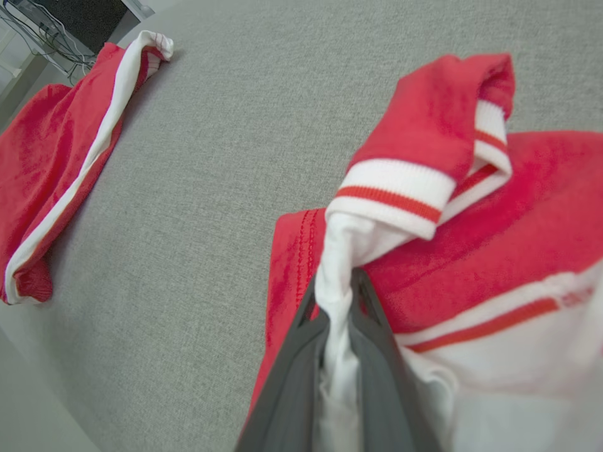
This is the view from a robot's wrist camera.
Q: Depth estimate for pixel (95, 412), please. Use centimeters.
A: About 18 cm.
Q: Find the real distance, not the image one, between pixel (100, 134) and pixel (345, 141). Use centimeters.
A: Close to 22 cm.
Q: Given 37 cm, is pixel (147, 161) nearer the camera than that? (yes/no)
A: yes
